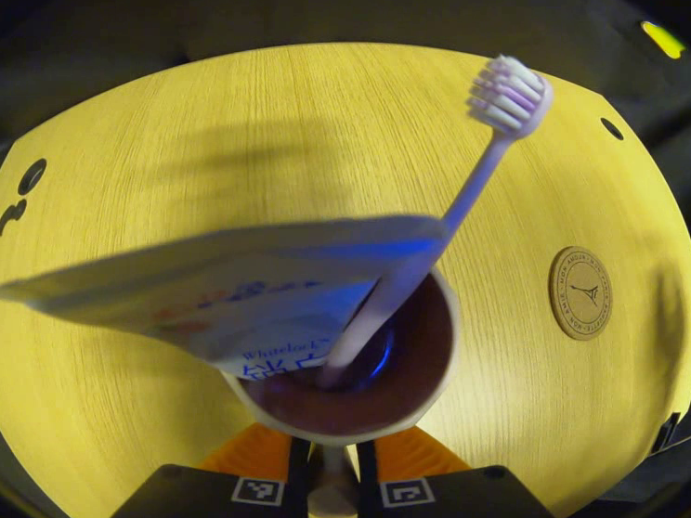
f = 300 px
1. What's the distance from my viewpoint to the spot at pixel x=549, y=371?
~18.2 cm.
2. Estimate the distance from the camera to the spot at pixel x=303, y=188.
~20.4 cm.
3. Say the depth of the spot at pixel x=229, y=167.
~20.4 cm.
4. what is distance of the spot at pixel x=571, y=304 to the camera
~19.7 cm.
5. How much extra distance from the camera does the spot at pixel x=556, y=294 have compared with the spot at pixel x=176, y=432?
~5.6 cm.
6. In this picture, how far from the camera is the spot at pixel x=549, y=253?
~21.1 cm.
